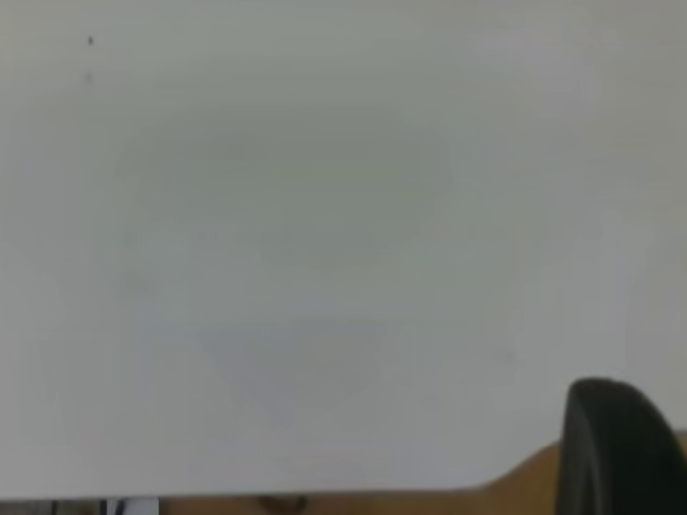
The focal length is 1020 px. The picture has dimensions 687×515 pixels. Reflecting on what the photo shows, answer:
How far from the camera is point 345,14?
0.54 metres

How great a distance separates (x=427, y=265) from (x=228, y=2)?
0.582ft

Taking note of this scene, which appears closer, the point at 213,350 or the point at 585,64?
the point at 213,350

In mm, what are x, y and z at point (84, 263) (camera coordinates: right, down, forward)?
(-126, 3, 495)

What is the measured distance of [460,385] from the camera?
48.0 centimetres

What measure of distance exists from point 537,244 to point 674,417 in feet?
0.33

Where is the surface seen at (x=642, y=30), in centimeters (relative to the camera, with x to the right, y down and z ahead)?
(15.5, -11.8, 53.7)

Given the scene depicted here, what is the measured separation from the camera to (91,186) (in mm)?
506

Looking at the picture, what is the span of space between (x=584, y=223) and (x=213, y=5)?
22.3 cm

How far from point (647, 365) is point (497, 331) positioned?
0.07 meters

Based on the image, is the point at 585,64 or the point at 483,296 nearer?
the point at 483,296

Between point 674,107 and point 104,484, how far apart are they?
33.3cm

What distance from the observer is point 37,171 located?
0.51 metres

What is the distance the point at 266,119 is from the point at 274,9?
6.4 cm

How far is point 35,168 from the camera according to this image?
0.51 m

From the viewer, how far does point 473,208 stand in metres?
0.51

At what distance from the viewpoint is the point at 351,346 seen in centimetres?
48.5

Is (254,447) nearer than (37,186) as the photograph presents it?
Yes

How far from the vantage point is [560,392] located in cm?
47.9

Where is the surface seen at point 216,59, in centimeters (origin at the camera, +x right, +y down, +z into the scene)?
(-6.6, -10.4, 52.8)

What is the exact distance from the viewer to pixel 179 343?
48.4cm
